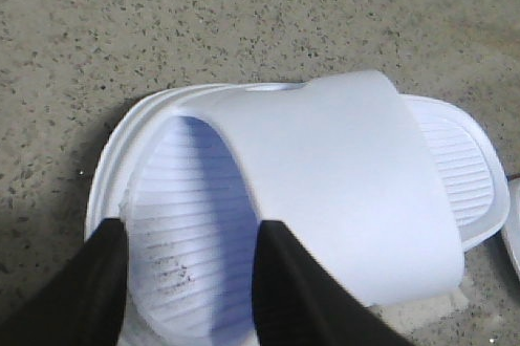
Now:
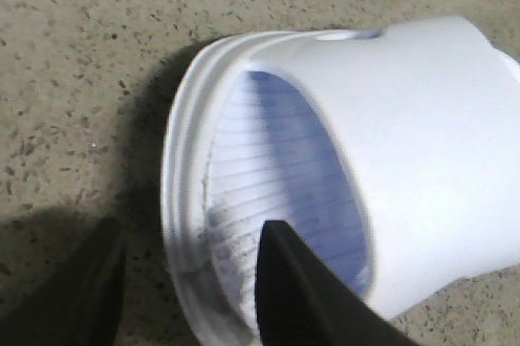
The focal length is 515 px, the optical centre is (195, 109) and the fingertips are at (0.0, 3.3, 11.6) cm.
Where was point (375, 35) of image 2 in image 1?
[300, 86]
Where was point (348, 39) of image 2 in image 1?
[276, 90]
